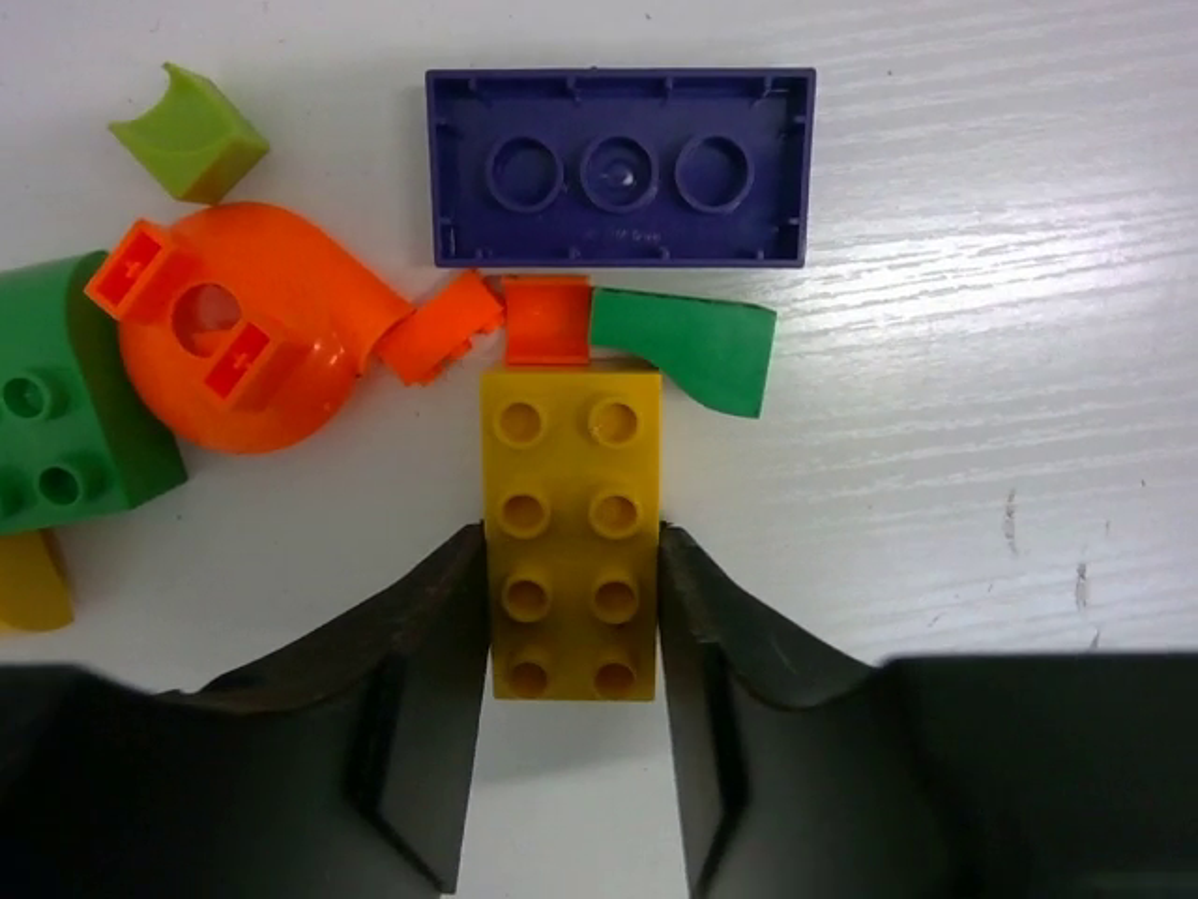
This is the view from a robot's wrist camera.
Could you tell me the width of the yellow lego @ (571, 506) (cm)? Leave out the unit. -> 3.1
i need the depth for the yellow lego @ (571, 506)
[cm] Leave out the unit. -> 13.0
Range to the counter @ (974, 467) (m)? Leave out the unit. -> 0.143
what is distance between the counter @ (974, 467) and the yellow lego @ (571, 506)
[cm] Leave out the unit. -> 8.0
